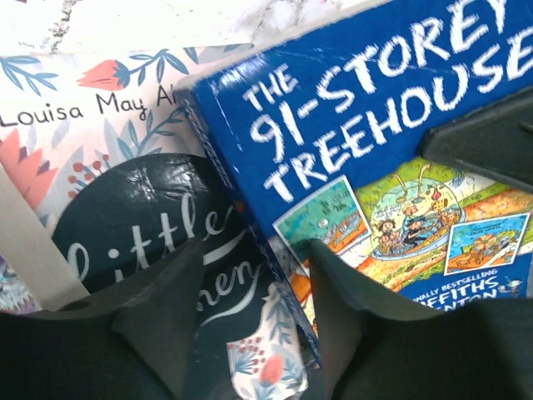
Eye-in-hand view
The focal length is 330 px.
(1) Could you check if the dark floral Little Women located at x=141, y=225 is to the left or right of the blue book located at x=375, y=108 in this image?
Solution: left
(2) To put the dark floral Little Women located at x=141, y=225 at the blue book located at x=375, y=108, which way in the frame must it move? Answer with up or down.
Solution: up
